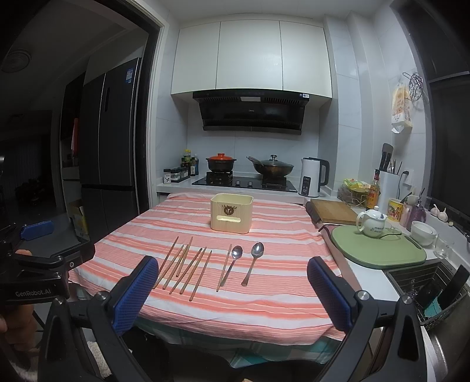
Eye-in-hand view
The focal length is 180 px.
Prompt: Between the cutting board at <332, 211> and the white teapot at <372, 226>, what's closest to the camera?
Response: white teapot

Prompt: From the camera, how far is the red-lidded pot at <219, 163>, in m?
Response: 1.375

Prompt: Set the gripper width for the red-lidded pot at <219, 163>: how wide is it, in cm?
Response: 20.4

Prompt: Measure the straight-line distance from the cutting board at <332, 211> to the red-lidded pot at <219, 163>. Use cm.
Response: 90.2

